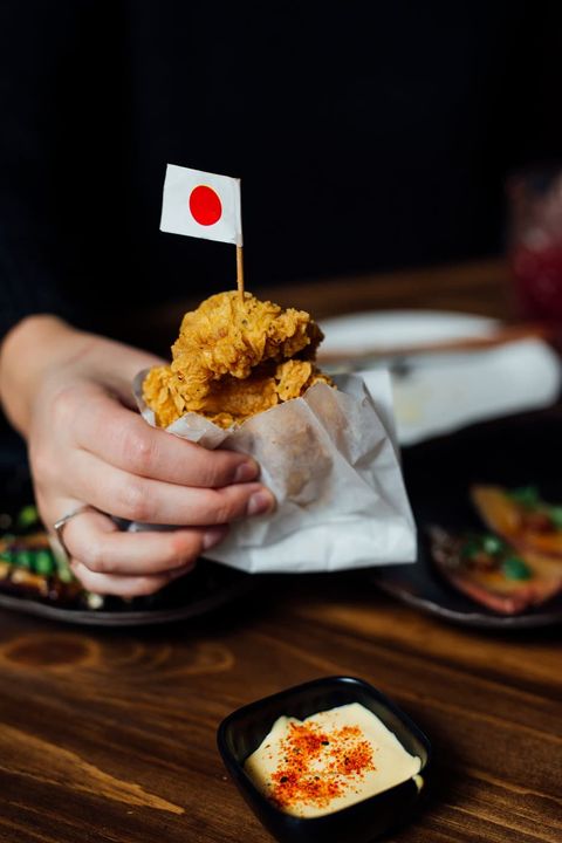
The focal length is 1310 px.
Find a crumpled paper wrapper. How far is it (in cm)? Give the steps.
Pixel: (316, 479)
Opposite edges: (136, 397), (415, 526)
Span in the image = √((415 - 136)² + (526 - 397)²) = 307 px
Real span ≈ 11.6 cm
Depth = focal length × real span / span in the image = 1310 × 11.6 / 307 = 49.5 cm
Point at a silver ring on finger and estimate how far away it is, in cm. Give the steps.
Pixel: (67, 519)
Opposite edges: (59, 543), (87, 504)
Span in the image = √((87 - 59)² + (543 - 504)²) = 48 px
Real span ≈ 1.9 cm
Depth = focal length × real span / span in the image = 1310 × 1.9 / 48 = 51.9 cm
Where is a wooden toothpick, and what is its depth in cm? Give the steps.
Pixel: (240, 272)
Opposite edges: (239, 246), (240, 300)
Span in the image = √((240 - 239)² + (300 - 246)²) = 54 px
Real span ≈ 1.8 cm
Depth = focal length × real span / span in the image = 1310 × 1.8 / 54 = 43.7 cm
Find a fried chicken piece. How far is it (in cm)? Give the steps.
Pixel: (234, 362)
Opposite edges: (143, 395), (319, 329)
Span in the image = √((319 - 143)² + (395 - 329)²) = 188 px
Real span ≈ 6.6 cm
Depth = focal length × real span / span in the image = 1310 × 6.6 / 188 = 46.0 cm
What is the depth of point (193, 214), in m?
0.439
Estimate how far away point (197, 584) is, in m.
0.532
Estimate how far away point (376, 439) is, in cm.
48.6
